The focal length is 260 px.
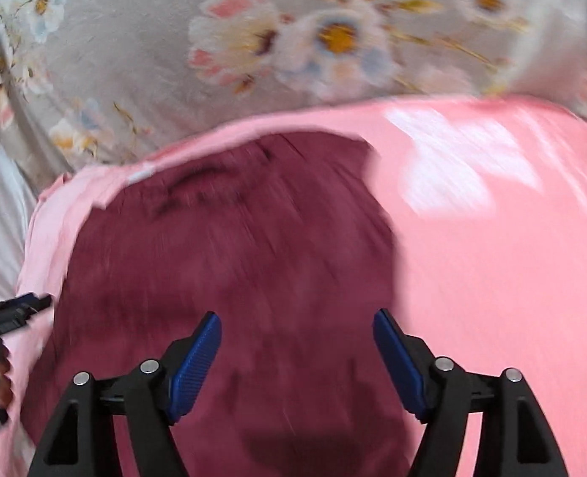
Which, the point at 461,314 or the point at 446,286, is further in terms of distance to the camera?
the point at 446,286

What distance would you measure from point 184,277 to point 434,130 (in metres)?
0.417

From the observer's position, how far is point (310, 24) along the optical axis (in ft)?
0.999

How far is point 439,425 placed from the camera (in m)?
0.045

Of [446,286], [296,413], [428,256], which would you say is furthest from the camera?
[428,256]

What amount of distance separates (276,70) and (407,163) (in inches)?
10.80

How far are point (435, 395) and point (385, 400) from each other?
10.1 centimetres

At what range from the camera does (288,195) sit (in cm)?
29.7

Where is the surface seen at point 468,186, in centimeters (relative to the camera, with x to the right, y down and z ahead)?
(21.0, -6.3, 25.6)

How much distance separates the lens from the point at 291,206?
0.285 m

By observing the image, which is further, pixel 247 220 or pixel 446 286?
pixel 247 220

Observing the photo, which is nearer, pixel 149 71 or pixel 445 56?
pixel 445 56

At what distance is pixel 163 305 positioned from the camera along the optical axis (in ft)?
0.812

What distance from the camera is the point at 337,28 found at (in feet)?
1.010

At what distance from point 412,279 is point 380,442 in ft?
0.455

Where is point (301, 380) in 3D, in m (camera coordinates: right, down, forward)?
(0.005, 0.100, 0.163)

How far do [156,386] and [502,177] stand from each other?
38.8cm

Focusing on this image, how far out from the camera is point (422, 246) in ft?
0.748

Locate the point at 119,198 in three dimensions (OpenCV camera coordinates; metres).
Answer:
(-0.351, -0.081, 0.433)

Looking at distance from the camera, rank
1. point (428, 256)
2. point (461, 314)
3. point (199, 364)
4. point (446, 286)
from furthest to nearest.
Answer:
point (428, 256)
point (446, 286)
point (461, 314)
point (199, 364)

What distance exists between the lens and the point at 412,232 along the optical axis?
0.791 ft

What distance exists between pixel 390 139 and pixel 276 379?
348 mm

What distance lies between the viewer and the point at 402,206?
0.266 m
